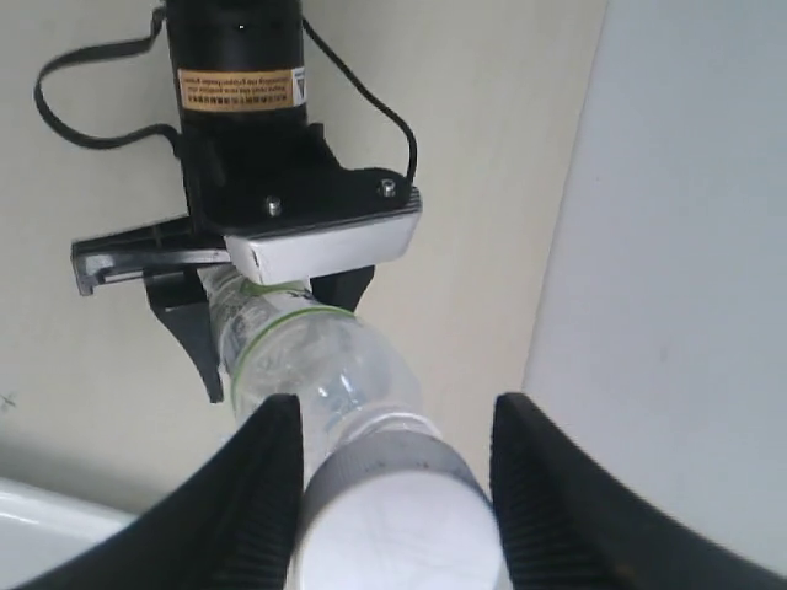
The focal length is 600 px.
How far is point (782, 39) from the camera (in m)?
0.431
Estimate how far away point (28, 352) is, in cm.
31.0
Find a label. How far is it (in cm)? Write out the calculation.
Pixel: (205, 91)
Edges: (181, 91), (305, 89)
Size in the image = sqrt((305 - 181)^2 + (91 - 89)^2) = 124 px
True size ≈ 5.1 cm
Depth = focal length * true size / size in the image = 600 * 5.1 / 124 = 24.7 cm
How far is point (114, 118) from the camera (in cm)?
34.1
